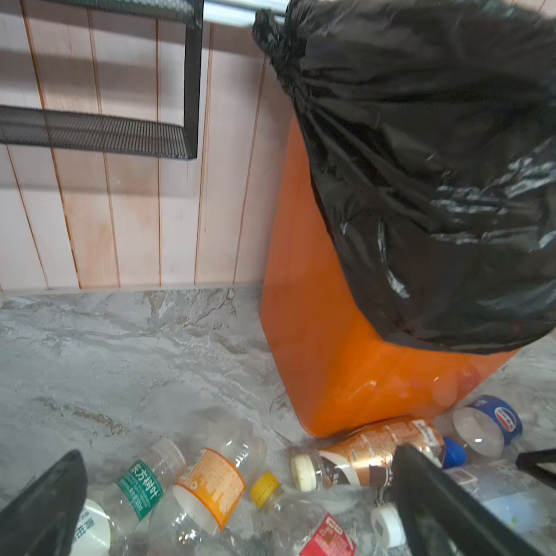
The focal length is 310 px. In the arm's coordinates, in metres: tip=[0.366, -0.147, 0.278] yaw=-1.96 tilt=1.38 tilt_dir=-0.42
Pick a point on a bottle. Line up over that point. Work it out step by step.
Bottle: pixel (193, 512)
Spot straight below the gripper: below the image
Offset right in the image ≈ -0.011 m
Offset up in the image ≈ 0.057 m
Image right, in the arm's axes = (cos(yaw), sin(yaw)) = (cos(-1.96), sin(-1.96)) = (-0.379, -0.925)
Image up, in the arm's axes = (-sin(yaw), cos(yaw)) = (0.925, -0.379)
Move = offset right · image right + offset up · image up = -0.011 · (-0.379, -0.925) + 0.057 · (0.925, -0.379) = (0.057, -0.011) m
Goal = tip + move = (0.366, -0.147) + (0.057, -0.011) = (0.423, -0.158) m
Length of the move = √(0.057² + (-0.011)²) = 0.058 m
Already lined up (within 0.02 m)? 0.058 ≥ 0.02, so no
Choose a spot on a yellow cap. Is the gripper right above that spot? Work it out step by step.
Yellow cap: pixel (268, 483)
Spot straight below the gripper: below the image
Offset right in the image ≈ 0.058 m
Offset up in the image ≈ 0.087 m
Image right, in the arm's axes = (cos(yaw), sin(yaw)) = (cos(-1.96), sin(-1.96)) = (-0.379, -0.925)
Image up, in the arm's axes = (-sin(yaw), cos(yaw)) = (0.925, -0.379)
Move = offset right · image right + offset up · image up = 0.058 · (-0.379, -0.925) + 0.087 · (0.925, -0.379) = (0.058, -0.087) m
Goal = tip + move = (0.366, -0.147) + (0.058, -0.087) = (0.424, -0.234) m
Length of the move = √(0.058² + (-0.087)²) = 0.105 m
Lined up (within 0.02 m)? 0.105 ≥ 0.02, so no
